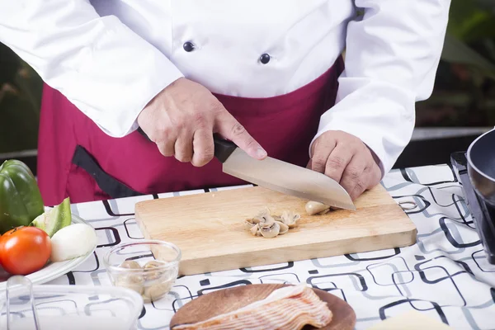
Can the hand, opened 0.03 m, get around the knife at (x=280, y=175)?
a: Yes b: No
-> b
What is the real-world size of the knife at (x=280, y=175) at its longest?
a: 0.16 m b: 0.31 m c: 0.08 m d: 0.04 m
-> b
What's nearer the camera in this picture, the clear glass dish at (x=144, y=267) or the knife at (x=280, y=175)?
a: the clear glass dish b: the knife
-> a
